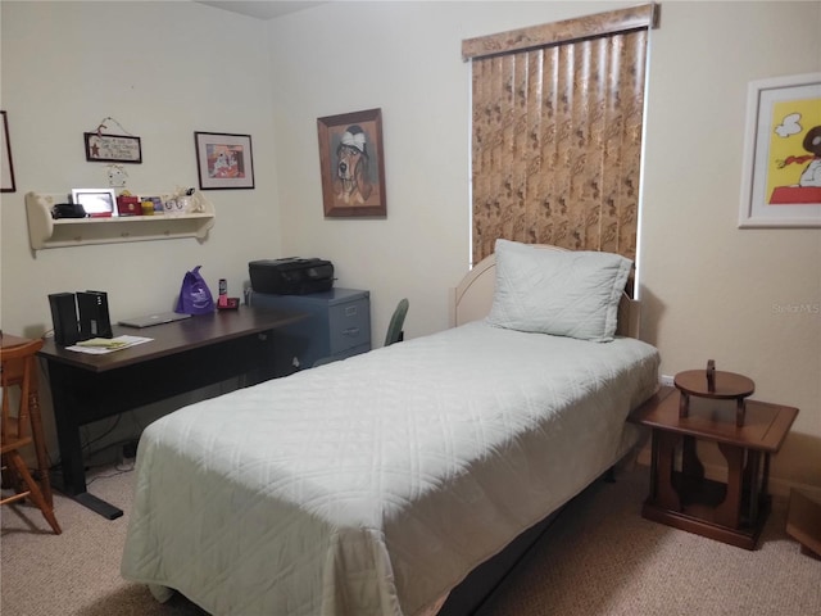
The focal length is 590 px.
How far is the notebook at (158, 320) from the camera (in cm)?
316.4
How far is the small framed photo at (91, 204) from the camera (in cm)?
296.9
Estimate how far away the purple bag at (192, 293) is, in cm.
337.3
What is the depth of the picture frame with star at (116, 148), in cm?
309.2
